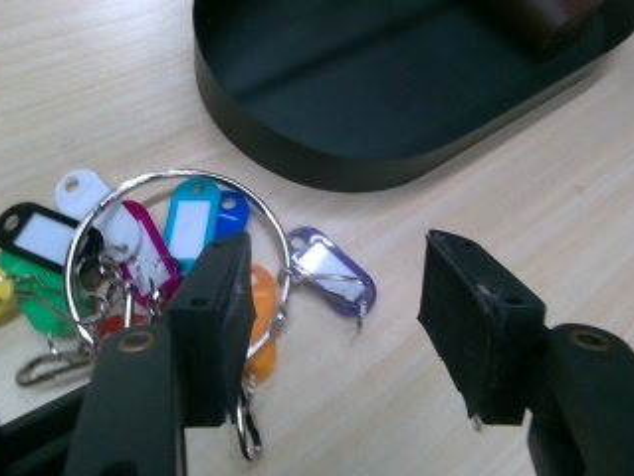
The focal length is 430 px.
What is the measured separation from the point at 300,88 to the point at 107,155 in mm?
102

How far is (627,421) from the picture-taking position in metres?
0.054

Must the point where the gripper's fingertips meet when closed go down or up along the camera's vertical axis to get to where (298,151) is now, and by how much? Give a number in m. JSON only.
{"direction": "up", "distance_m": 0.044}

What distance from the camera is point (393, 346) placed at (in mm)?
182

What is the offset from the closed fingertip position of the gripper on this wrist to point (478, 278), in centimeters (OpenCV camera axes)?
(2.6, 0.0, -3.2)

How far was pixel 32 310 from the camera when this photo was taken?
5.89 inches

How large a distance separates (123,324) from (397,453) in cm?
11.5

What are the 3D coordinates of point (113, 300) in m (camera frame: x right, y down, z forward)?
(-0.075, 0.023, 0.156)

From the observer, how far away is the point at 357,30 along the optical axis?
252 mm

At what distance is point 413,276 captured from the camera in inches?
7.77

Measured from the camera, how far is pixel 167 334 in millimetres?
71

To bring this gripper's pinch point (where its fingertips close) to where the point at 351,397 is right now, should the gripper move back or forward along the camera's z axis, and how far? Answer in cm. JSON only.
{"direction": "forward", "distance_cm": 5.6}

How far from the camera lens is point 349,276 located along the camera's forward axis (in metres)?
0.185

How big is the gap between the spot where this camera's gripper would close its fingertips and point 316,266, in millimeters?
73

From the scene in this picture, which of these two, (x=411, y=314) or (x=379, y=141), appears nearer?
(x=411, y=314)

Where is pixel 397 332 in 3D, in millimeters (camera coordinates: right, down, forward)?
(34, 40, 185)

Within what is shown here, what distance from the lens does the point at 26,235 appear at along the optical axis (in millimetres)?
158

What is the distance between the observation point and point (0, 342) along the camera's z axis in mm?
150

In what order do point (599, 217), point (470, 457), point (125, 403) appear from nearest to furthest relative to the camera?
point (125, 403), point (470, 457), point (599, 217)

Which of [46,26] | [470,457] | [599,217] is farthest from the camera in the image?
[599,217]

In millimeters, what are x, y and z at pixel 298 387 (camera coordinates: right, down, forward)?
(-7, 58, 167)

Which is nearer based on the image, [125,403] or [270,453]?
[125,403]

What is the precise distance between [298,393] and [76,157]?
0.139 meters

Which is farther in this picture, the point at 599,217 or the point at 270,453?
the point at 599,217

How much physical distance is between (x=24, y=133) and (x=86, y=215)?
0.062 m

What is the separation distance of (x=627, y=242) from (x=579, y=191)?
1.39 inches

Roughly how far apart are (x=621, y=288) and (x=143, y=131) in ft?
0.804
